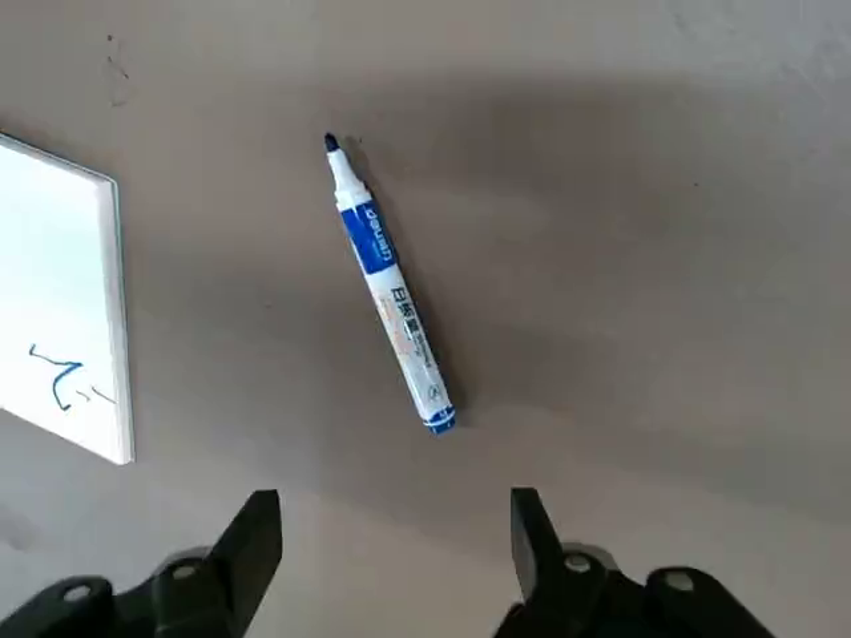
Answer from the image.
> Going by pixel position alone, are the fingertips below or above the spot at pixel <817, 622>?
above
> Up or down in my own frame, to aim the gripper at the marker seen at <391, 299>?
up
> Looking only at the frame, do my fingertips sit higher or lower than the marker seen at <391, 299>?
lower
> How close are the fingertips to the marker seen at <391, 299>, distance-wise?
0.086 m
